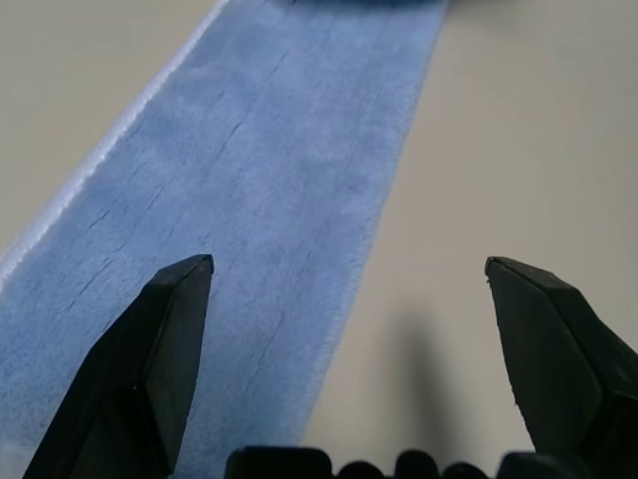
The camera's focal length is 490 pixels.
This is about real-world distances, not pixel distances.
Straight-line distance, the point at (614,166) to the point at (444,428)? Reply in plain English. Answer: It's about 0.142 meters.
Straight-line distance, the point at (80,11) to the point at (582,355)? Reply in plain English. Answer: It's about 0.291 meters.
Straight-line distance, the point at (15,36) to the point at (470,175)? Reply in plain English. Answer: It's about 0.244 meters.
